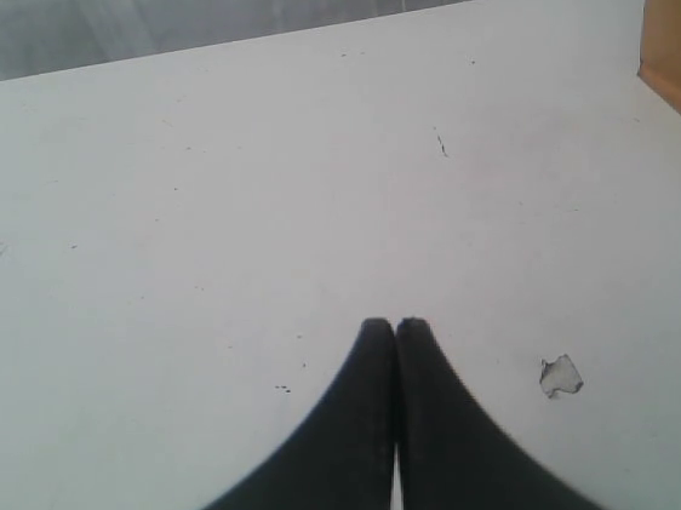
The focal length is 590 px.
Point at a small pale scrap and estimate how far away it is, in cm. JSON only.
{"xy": [561, 376], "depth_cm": 29.4}
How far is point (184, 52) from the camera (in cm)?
64.2
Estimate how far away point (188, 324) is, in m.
0.347
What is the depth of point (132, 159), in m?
0.490
